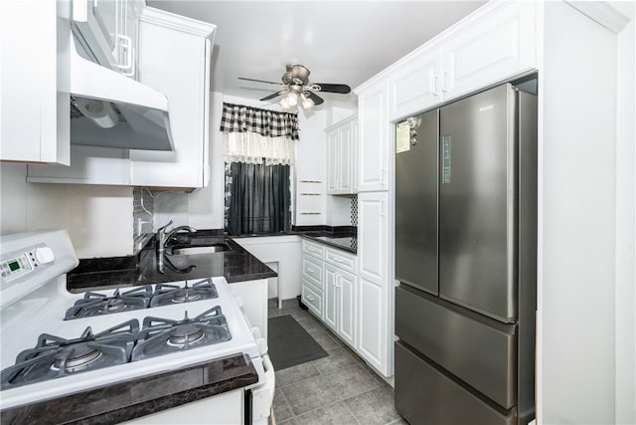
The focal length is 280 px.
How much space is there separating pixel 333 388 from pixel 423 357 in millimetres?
774

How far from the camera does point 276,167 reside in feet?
12.3

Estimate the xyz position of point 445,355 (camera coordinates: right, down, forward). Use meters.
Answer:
(0.64, 0.71, 1.39)

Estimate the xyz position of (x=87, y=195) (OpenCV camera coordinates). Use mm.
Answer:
(-1243, -91, 1507)

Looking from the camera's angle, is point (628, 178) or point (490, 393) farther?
point (628, 178)

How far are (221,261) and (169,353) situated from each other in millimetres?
1209

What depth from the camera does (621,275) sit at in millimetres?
1426

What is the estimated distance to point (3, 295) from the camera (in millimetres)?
767

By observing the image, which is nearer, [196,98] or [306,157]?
[196,98]

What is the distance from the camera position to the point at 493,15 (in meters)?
1.22

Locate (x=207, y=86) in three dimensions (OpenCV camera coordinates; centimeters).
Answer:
(-62, -70, 155)

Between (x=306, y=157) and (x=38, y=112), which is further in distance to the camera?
(x=306, y=157)

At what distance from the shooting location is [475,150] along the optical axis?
1247 millimetres

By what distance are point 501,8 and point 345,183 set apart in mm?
2212

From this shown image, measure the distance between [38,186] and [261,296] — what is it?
1145 mm

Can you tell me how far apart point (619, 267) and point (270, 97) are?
271 cm

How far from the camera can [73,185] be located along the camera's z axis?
1.47m

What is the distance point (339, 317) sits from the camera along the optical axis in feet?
8.41

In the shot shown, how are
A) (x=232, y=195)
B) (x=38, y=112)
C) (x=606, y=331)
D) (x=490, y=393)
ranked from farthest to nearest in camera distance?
(x=232, y=195) > (x=606, y=331) > (x=490, y=393) > (x=38, y=112)

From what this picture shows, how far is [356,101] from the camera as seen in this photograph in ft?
11.7

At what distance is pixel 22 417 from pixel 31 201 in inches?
38.8

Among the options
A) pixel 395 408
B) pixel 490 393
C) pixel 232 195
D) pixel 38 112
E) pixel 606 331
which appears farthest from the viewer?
pixel 232 195

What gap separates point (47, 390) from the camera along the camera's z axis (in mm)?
594
